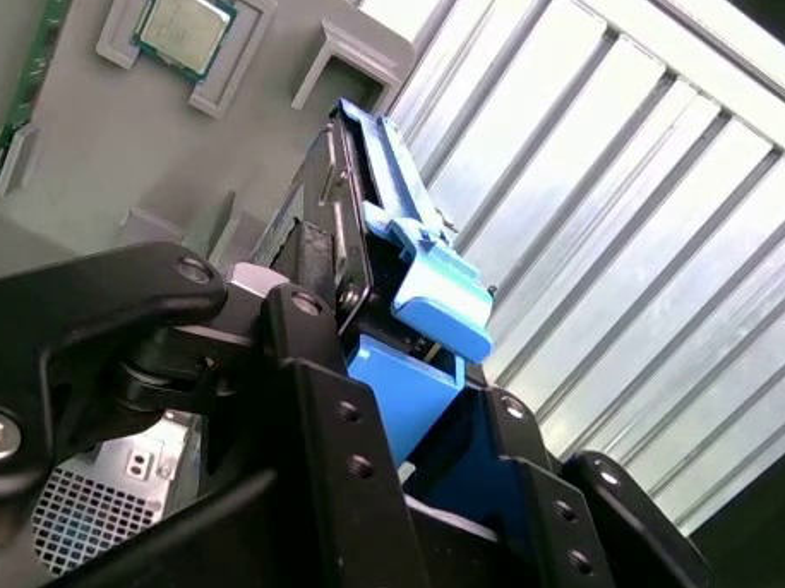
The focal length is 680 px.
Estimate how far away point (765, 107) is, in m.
0.353
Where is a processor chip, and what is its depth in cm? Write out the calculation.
Position in the image: (184, 26)
Edge pixels: (148, 5), (218, 45)
Span in the image = √((218 − 148)² + (45 − 5)²) = 81 px
Physical span ≈ 3.5 cm
Distance from the camera = focal length × physical span ÷ span in the image = 680 × 3.5 ÷ 81 = 29.4 cm
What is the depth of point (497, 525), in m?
0.098
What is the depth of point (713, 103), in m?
0.353
